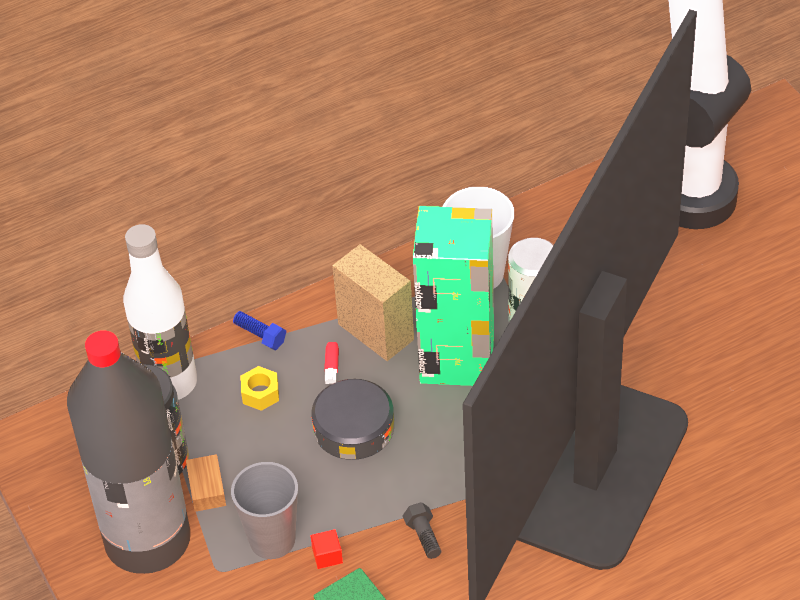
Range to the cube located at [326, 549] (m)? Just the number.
2.11
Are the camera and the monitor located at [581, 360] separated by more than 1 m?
yes
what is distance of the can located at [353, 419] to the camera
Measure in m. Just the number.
2.20
